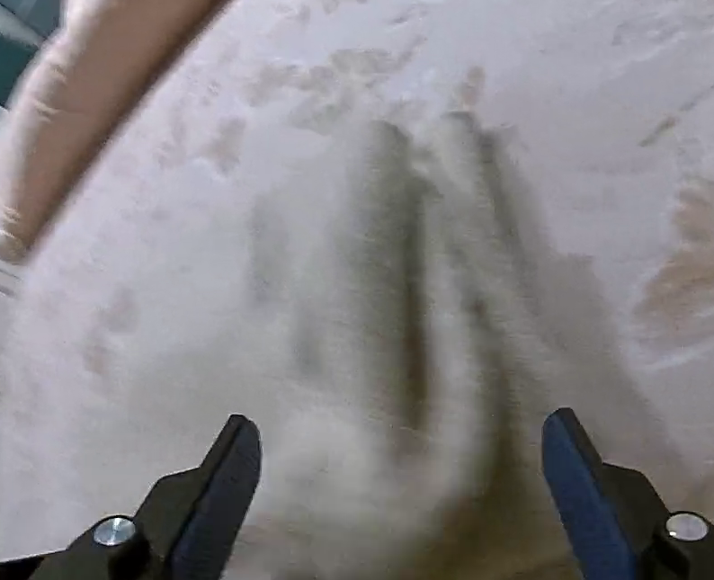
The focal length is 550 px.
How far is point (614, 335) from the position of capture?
0.197 meters

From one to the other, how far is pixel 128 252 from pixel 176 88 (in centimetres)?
28.5

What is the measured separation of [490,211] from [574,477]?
18.4 centimetres

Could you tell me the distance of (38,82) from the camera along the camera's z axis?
0.870m

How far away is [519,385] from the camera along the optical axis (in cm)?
21.3

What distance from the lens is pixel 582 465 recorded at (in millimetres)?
90

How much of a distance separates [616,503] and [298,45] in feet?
1.699

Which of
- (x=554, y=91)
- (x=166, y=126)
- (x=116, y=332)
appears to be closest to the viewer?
(x=554, y=91)

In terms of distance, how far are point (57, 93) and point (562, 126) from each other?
0.930 m

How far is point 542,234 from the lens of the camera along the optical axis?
0.237 meters

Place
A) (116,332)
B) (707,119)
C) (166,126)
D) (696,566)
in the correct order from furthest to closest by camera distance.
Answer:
(166,126)
(116,332)
(707,119)
(696,566)

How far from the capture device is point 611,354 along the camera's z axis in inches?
7.69

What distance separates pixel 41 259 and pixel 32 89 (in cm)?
32.6

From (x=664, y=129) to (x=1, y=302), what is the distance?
1893 mm

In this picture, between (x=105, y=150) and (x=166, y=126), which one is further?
(x=105, y=150)

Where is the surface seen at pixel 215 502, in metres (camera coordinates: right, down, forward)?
(-0.026, 0.038, 0.092)

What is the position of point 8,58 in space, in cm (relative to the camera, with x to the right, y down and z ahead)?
(-144.8, -92.9, 179.9)

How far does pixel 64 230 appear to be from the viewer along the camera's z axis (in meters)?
0.891

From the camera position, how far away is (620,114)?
0.230 m

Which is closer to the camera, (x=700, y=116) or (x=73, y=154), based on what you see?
(x=700, y=116)

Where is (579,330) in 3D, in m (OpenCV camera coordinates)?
(0.088, 0.016, 0.208)

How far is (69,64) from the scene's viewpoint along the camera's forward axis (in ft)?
2.720

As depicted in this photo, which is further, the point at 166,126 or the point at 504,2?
the point at 166,126
